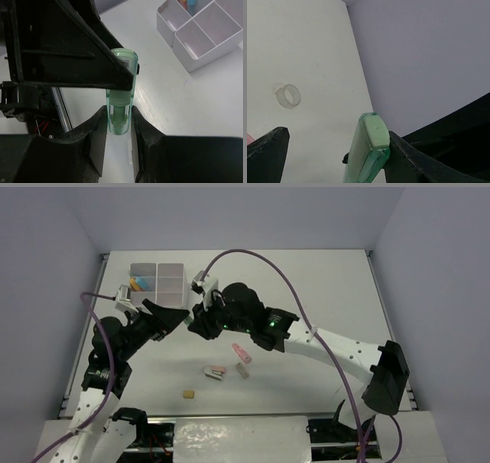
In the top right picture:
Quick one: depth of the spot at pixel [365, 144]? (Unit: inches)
5.0 in.
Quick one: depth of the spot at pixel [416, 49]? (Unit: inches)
34.7 in.
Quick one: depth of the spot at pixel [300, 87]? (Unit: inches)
21.8 in.
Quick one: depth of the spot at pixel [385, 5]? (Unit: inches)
36.8 in.
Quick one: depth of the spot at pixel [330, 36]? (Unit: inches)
30.2 in.
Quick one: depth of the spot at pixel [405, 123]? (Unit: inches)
34.8 in.
